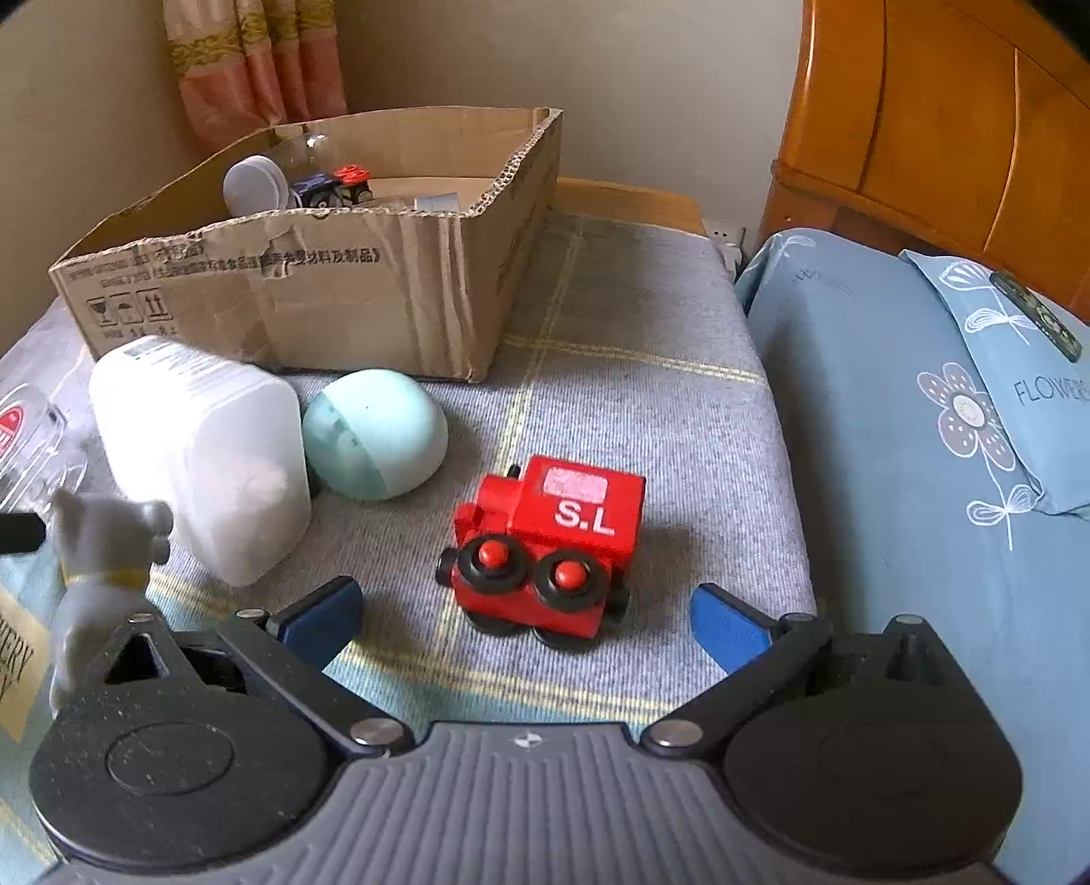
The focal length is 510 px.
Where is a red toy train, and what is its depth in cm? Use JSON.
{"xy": [546, 542], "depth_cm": 13.4}
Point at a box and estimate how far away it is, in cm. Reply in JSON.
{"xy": [402, 290], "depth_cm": 17.3}
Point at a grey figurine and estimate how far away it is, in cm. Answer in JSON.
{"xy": [107, 542], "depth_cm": 10.7}
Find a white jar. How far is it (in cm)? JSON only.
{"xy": [198, 431], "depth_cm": 11.1}
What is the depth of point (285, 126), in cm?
32.2
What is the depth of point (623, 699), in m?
0.133
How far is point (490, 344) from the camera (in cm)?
20.4
